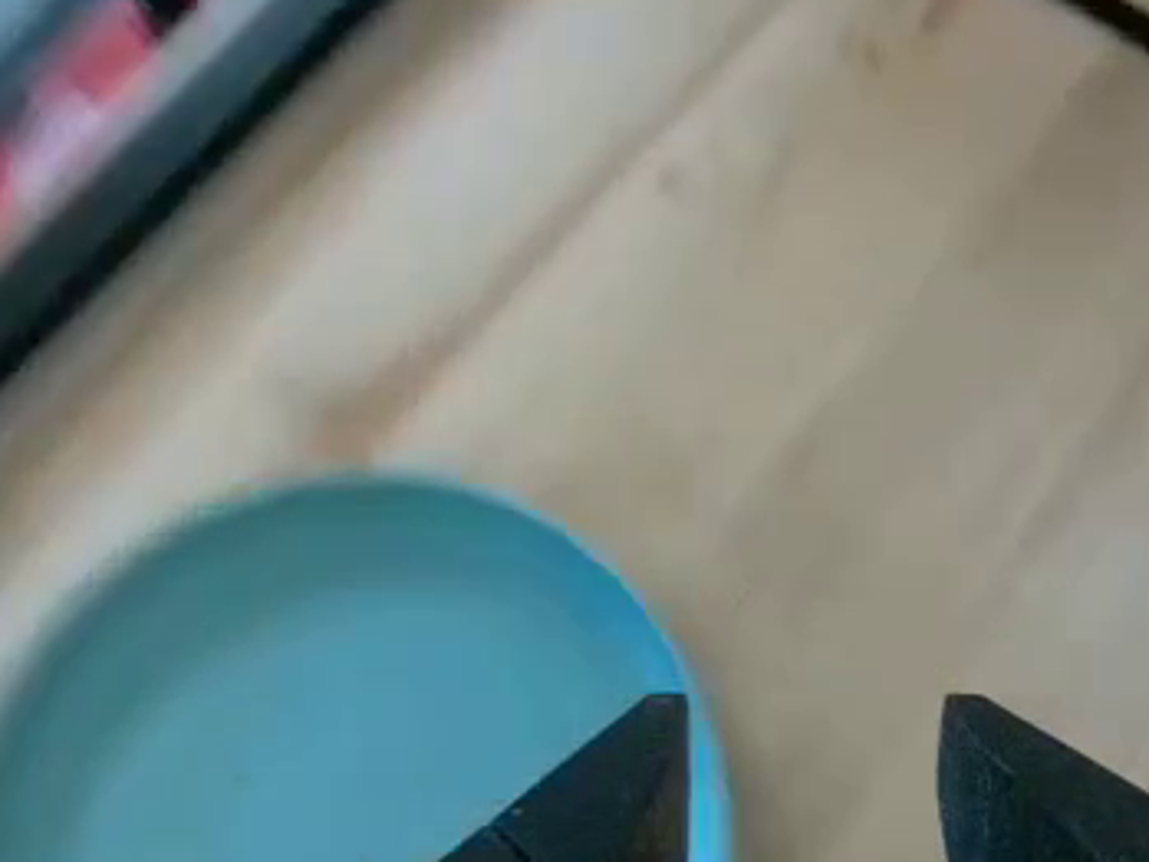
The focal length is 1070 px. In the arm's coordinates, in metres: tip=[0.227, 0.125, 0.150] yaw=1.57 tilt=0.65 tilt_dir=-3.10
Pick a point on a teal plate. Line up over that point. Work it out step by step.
Teal plate: at (363, 646)
Spot straight below the gripper: (797, 826)
Offset right in the image ≈ -0.111 m
Offset up in the image ≈ 0.046 m
Image right, in the arm's axes = (cos(yaw), sin(yaw)) = (cos(1.57), sin(1.57)) = (0.001, 1.000)
Image up, in the arm's axes = (-sin(yaw), cos(yaw)) = (-1.000, 0.001)
Move = offset right × image right + offset up × image up = -0.111 × (0.001, 1.000) + 0.046 × (-1.000, 0.001) = (-0.046, -0.111) m
New position = tip + move = (0.227, 0.125) + (-0.046, -0.111) = (0.181, 0.014) m
Distance to move = √((-0.046)² + (-0.111)²) = 0.120 m
Lined up already (within 0.02 m)? 0.120 ≥ 0.02, so no
